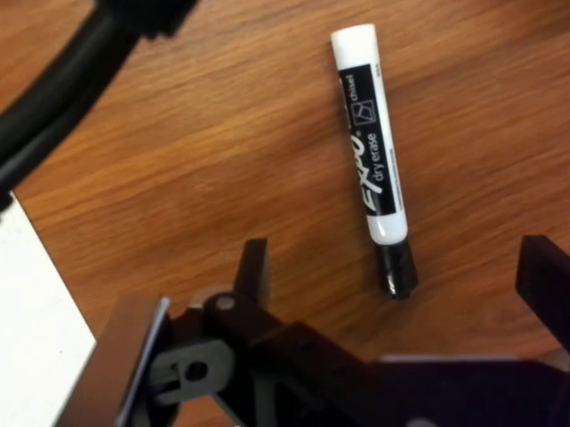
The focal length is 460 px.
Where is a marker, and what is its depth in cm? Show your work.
Location: (374, 149)
Opposite edges: (351, 26), (397, 299)
Size in pixels = √((397 − 351)² + (299 − 26)²) = 277 px
Physical size ≈ 11.9 cm
Distance = focal length × physical size / size in pixels = 460 × 11.9 / 277 = 19.8 cm
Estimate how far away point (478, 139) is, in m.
0.202
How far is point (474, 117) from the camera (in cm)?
20.0
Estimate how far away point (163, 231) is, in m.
0.211
